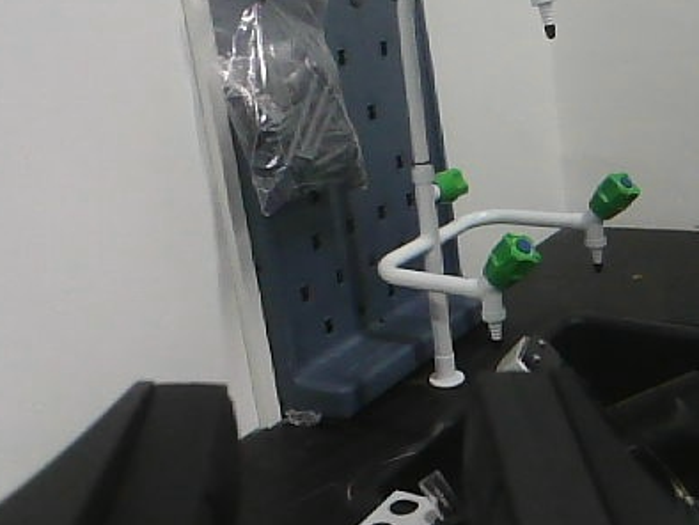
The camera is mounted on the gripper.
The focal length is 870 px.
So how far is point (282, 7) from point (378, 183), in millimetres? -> 295 millimetres
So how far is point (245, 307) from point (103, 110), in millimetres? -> 292 millimetres
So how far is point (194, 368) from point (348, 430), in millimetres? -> 194 millimetres
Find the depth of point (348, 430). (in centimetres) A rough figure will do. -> 103 centimetres
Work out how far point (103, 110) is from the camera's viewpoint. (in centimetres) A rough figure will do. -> 87 centimetres
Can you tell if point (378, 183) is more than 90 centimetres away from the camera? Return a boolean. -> true
